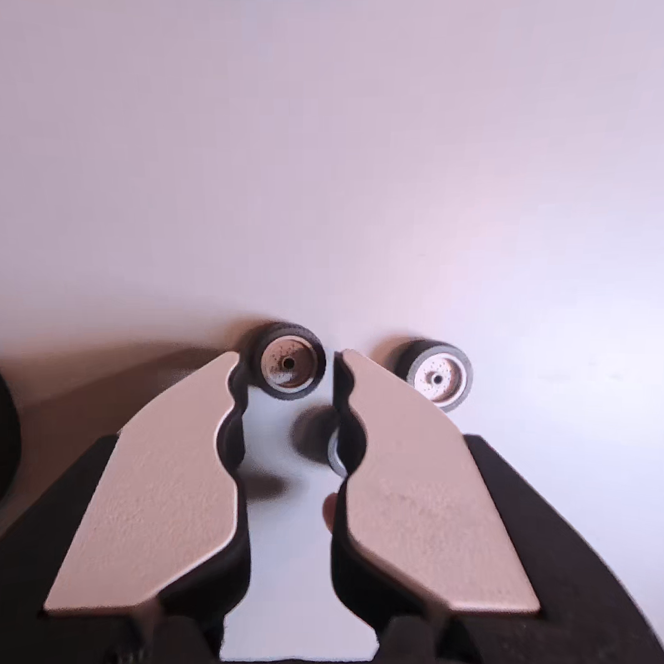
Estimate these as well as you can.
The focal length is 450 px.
closer to camera: the surface at (x=62, y=536) or the table seen at (x=278, y=112)? Tell me briefly.
I'd say the surface at (x=62, y=536).
how about the loose wheel seen at (x=287, y=366), is it farther than 30cm from the camera
No
What's the depth to the surface at (x=325, y=601) (cm)? Roughly is fine. Tell me briefly.
Around 16cm.
Looking at this photo, would you say the surface at (x=64, y=381) is nearer to the camera than the surface at (x=112, y=543)?
No
Depth reading at the surface at (x=200, y=347) (cm)? Roughly is fine. Tell me briefly.
It's about 14cm away.
